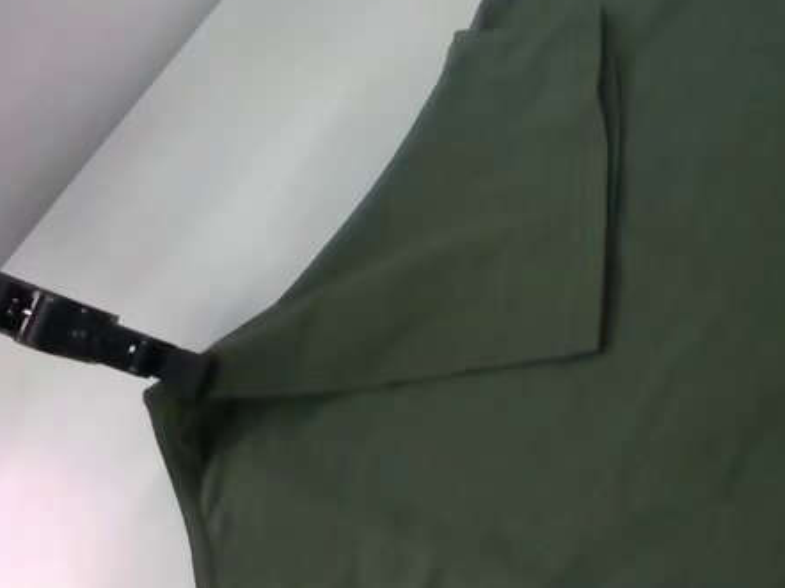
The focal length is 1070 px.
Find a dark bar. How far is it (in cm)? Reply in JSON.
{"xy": [176, 366], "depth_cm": 49.9}
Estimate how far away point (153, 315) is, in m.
0.63
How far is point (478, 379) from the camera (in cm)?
44.1
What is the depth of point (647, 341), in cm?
40.1
